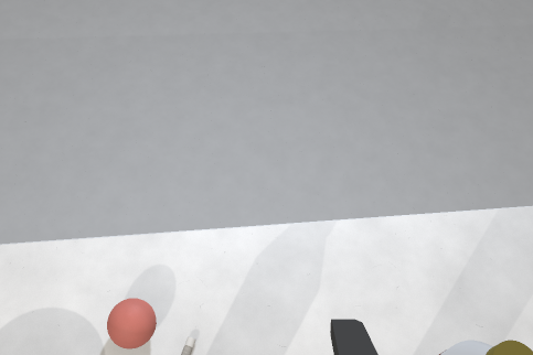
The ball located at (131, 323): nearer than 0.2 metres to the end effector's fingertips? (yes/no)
no
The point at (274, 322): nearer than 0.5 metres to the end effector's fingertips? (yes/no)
yes
